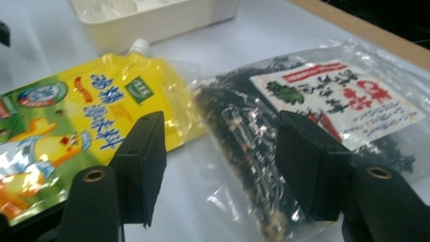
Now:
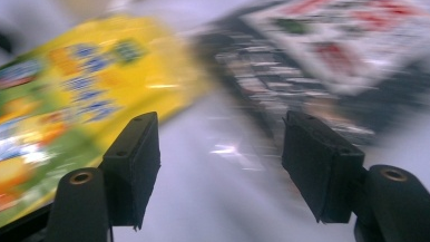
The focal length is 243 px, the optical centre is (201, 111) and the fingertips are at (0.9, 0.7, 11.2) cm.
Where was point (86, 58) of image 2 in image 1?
[103, 89]
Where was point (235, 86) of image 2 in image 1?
[230, 139]
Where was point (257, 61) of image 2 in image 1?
[253, 121]
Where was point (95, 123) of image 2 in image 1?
[106, 150]
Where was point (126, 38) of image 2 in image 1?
[139, 76]
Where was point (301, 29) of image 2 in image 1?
[296, 98]
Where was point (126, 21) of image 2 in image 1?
[141, 61]
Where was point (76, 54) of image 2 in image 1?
[95, 83]
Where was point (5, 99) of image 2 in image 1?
[28, 117]
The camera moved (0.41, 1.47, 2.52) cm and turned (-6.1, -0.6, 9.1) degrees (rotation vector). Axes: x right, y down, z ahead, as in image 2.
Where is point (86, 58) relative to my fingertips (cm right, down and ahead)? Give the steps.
Same point in image 1: (103, 89)
Lens distortion: small
Corrected for the turn = (103, 89) rotated by (6.1, 0.6, -9.1) degrees = (100, 79)
Disparity in y = 79 - 58 = 21 px
Pixels from centre = 79 - 111 = -32 px
Depth = (focal length * move down - pixels from centre * move ahead) / disparity = (243 * 1.47 - (-32) * 2.52) / 21 = (357.21 - (-80.64)) / 21 = 437.85 / 21 = 20.9 cm
Right of the camera = (x - centre x) * depth / focal length = (86 - 201) * 20.9 / 243 = -9.9 cm
Down from the camera = (y - centre y) * depth / focal length = (58 - 111) * 20.9 / 243 = -4.6 cm
From the fingertips = (right, down, depth) - fingertips = (-9.9, -4.6, 20.9) - (0.9, 0.7, 11.2) = (-10.8, -5.3, 9.7) cm
If I closed now, would that point be between the fingertips? no
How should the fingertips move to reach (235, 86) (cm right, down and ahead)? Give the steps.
Same point in image 1: (230, 139)
Lens distortion: small
Corrected for the turn = (230, 139) rotated by (6.1, 0.6, -9.1) degrees = (234, 108)
Disparity in y = 108 - 86 = 22 px
Pixels from centre = 108 - 111 = -3 px
Depth = (focal length * move down - pixels from centre * move ahead) / disparity = (243 * 1.47 - (-3) * 2.52) / 22 = (357.21 - (-7.56)) / 22 = 364.77 / 22 = 16.6 cm
Right of the camera = (x - centre x) * depth / focal length = (235 - 201) * 16.6 / 243 = 2.3 cm
Down from the camera = (y - centre y) * depth / focal length = (86 - 111) * 16.6 / 243 = -1.7 cm
From the fingertips = (right, down, depth) - fingertips = (2.3, -1.7, 16.6) - (0.9, 0.7, 11.2) = (1.4, -2.4, 5.4) cm
If I closed now, would that point be between the fingertips? no
